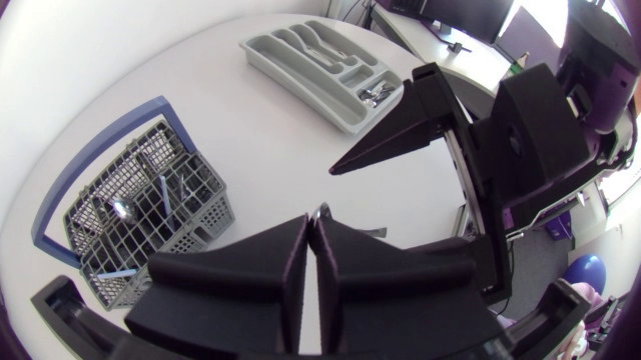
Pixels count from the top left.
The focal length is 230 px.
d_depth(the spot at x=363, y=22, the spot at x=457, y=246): 115.4 cm
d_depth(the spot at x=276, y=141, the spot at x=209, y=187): 18.6 cm
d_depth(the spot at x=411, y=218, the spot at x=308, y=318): 11.2 cm
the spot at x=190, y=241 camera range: 23.3 cm
